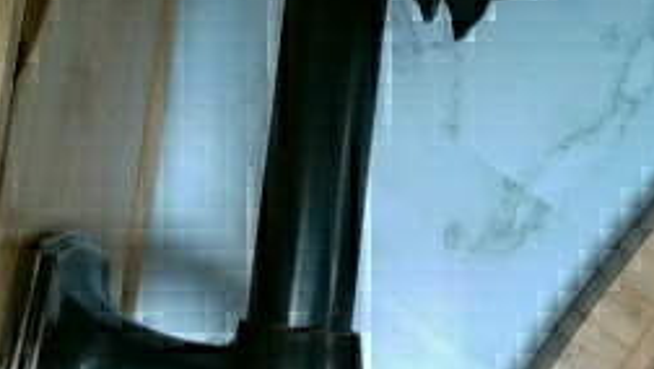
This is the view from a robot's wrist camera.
Along the camera's viewing axis, point [507, 133] is 24.5 cm out.
The distance from the camera to point [631, 362] is 22.6 cm.
Point [164, 266] has a depth from the camera of 23.5 cm.
Measured from the camera, point [206, 84] is 24.1 cm away.
The image puts point [195, 178] at a depth of 23.8 cm.
